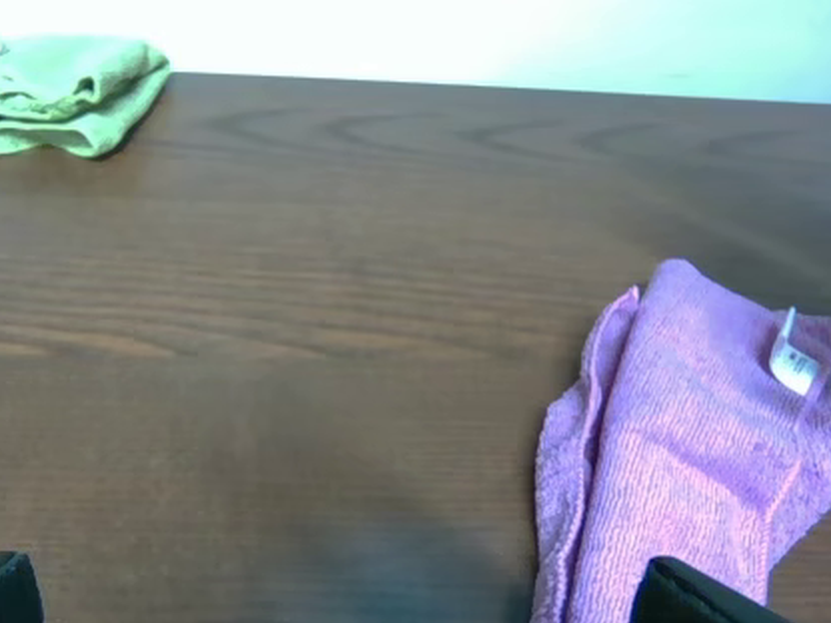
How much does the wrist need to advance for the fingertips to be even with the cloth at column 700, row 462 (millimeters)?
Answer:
144 millimeters or so.
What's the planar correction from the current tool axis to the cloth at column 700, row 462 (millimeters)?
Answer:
Move 149 millimeters right and 78 millimeters down.
